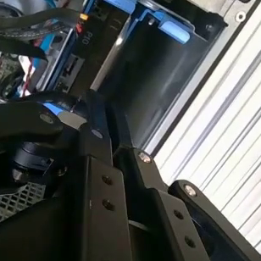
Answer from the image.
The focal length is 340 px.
camera range to the spot at (103,157): 107 millimeters
greater camera distance (the spot at (83,154), the spot at (221,189)): the spot at (221,189)
depth to the spot at (74,170): 98 millimeters
the spot at (7,136) depth estimate: 92 millimeters
estimated depth of the spot at (155,198): 100 millimeters
viewer distance to the spot at (184,225): 93 millimeters
